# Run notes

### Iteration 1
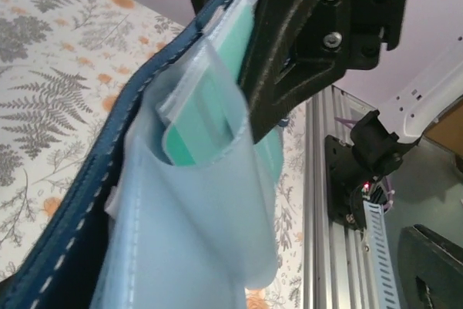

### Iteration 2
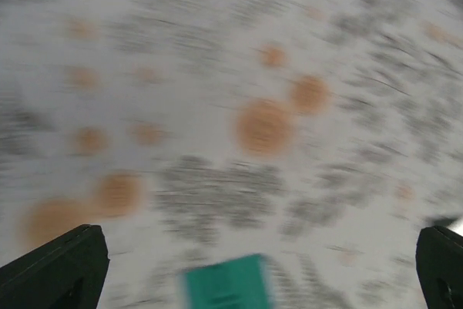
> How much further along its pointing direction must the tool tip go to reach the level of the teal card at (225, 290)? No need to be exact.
Approximately 0.07 meters
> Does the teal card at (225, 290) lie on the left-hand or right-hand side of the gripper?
Left
